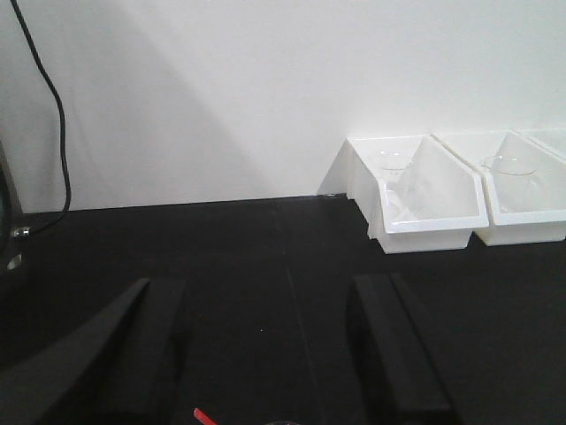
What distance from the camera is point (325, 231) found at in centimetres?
72.6

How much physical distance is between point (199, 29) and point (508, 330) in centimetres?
60.0

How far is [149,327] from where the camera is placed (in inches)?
3.59

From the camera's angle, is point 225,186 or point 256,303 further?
point 225,186

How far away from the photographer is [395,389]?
0.249ft

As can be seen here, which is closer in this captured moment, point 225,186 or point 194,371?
point 194,371

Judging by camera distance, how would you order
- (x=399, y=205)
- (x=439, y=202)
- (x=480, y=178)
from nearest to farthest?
(x=480, y=178) < (x=439, y=202) < (x=399, y=205)

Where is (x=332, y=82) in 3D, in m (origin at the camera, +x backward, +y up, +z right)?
(-0.748, 0.188, 0.101)

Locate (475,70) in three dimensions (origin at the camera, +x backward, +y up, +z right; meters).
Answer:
(-0.766, 0.213, 0.352)

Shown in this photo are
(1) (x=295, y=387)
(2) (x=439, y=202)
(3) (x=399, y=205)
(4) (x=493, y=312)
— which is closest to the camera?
(1) (x=295, y=387)

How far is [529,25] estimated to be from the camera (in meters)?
0.740

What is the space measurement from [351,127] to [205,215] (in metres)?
0.307

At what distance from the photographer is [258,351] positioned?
502 millimetres

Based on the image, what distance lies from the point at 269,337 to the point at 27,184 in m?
0.525

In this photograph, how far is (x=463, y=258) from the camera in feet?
2.149

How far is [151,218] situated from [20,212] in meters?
0.201

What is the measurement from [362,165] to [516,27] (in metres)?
0.350

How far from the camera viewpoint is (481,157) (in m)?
0.822

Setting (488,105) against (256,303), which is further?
(488,105)

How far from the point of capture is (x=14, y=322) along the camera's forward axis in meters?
0.550

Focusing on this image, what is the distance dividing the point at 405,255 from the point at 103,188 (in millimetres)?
530

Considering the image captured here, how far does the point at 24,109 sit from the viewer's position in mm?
712

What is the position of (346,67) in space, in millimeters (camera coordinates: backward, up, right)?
(-738, 211, 123)
